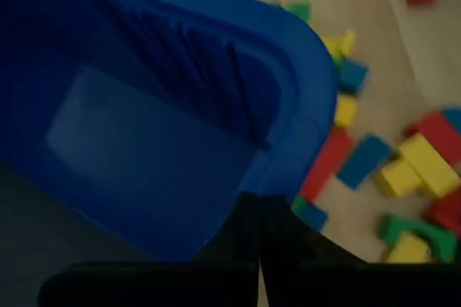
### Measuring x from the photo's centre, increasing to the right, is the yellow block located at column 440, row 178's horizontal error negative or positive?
positive

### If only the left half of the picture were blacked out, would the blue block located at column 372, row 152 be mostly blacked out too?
no

